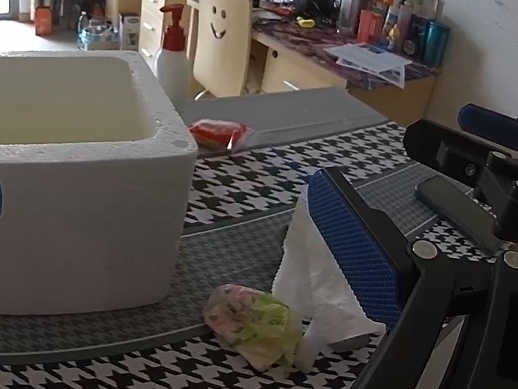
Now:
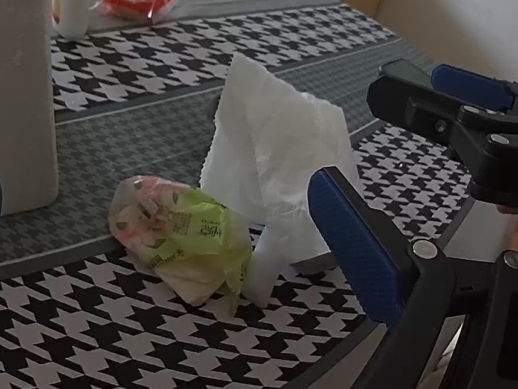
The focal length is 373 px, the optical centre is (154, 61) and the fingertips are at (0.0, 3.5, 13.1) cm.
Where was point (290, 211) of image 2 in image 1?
[332, 309]
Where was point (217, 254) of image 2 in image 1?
[279, 337]
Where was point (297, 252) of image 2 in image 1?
[333, 336]
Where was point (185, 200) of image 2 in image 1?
[260, 302]
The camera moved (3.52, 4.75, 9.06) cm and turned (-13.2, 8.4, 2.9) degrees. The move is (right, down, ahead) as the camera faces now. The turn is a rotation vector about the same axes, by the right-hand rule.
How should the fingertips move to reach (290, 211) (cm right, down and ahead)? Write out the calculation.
Same point in image 1: (332, 309)
Lens distortion: too large to triangulate
Estimated depth ≈ 17.8 cm
Right of the camera ≈ 7.3 cm
Down from the camera ≈ 8.0 cm
From the fingertips = (right, down, depth) - fingertips = (7.3, 8.0, 17.8) - (0.0, 3.5, 13.1) = (7.3, 4.5, 4.7) cm
Would the fingertips close on that exact spot? no
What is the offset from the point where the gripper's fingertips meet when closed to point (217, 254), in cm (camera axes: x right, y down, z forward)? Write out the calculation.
Same point in image 1: (279, 337)
Lens distortion: too large to triangulate
Estimated depth ≈ 16.6 cm
Right of the camera ≈ 3.1 cm
Down from the camera ≈ 9.6 cm
From the fingertips = (right, down, depth) - fingertips = (3.1, 9.6, 16.6) - (0.0, 3.5, 13.1) = (3.1, 6.1, 3.5) cm
Would the fingertips close on that exact spot? no
